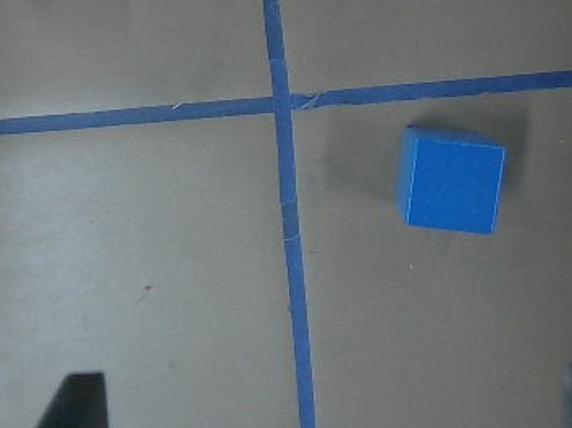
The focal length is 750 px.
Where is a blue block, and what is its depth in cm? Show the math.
Position in the image: (450, 183)
Opposite edges: (444, 229), (455, 133)
Size in pixels = √((455 − 444)² + (229 − 133)²) = 97 px
True size ≈ 5.2 cm
Distance = focal length × true size ÷ size in pixels = 750 × 5.2 ÷ 97 = 40.2 cm
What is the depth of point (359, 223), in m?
0.461
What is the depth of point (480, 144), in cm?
40.2
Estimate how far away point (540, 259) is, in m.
0.458
